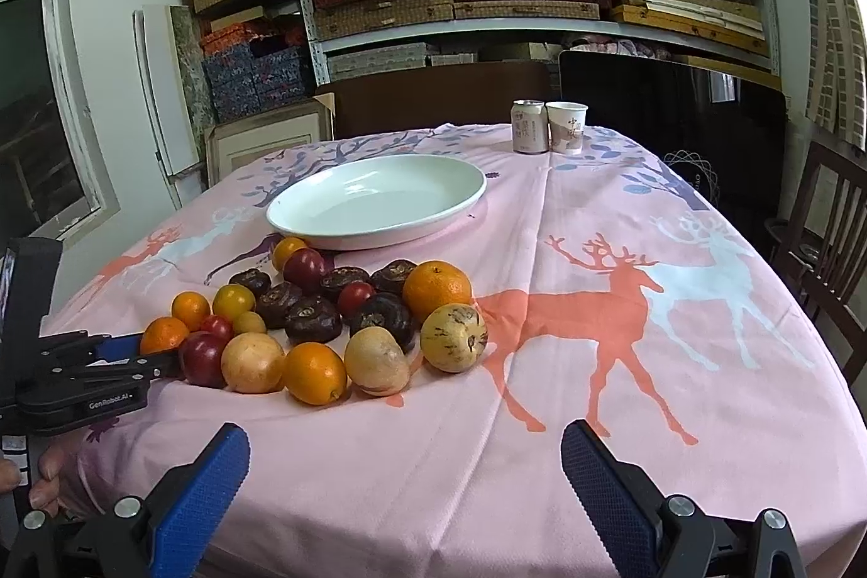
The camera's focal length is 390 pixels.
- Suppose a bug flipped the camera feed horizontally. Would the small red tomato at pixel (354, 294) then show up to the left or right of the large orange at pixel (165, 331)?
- Left.
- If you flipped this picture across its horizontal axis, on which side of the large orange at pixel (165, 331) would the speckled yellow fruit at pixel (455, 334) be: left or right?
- Right.
